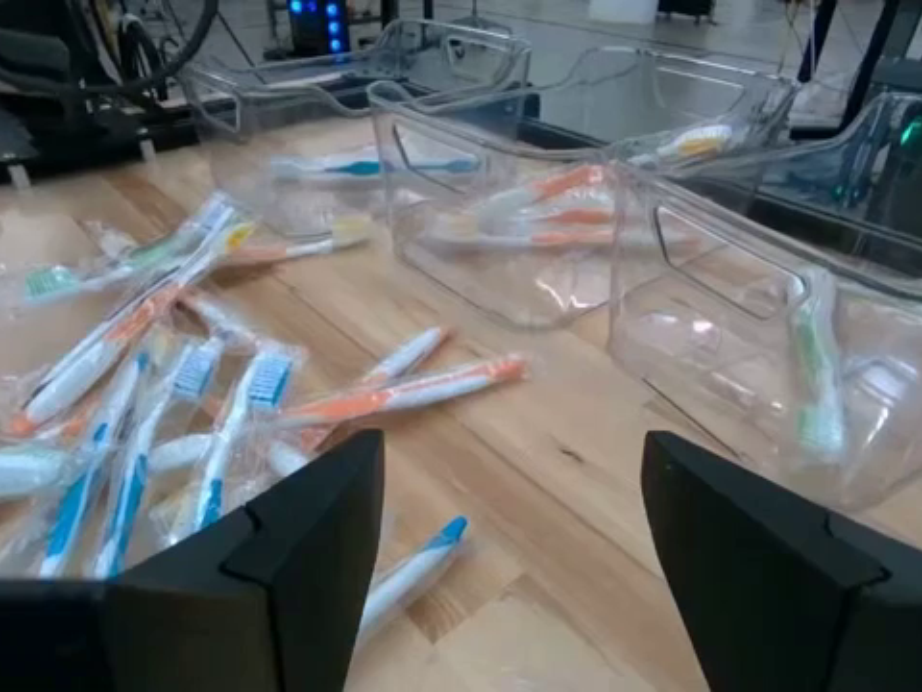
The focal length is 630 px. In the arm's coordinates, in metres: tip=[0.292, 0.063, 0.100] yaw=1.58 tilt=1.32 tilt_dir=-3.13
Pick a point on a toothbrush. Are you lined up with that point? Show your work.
Toothbrush: pixel (419, 568)
Going straight down, the gripper lands: below the image
Gap right in the image ≈ -0.026 m
Gap up in the image ≈ 0.054 m
Image right, in the arm's axes = (cos(yaw), sin(yaw)) = (cos(1.58), sin(1.58)) = (-0.009, 1.000)
Image up, in the arm's axes = (-sin(yaw), cos(yaw)) = (-1.000, -0.009)
Move = gap right × image right + gap up × image up = -0.026 × (-0.009, 1.000) + 0.054 × (-1.000, -0.009) = (-0.054, -0.026) m
New position = tip + move = (0.292, 0.063) + (-0.054, -0.026) = (0.238, 0.037) m
Distance to move = √((-0.054)² + (-0.026)²) = 0.060 m
Lined up (within 0.02 m)? 0.060 ≥ 0.02, so no
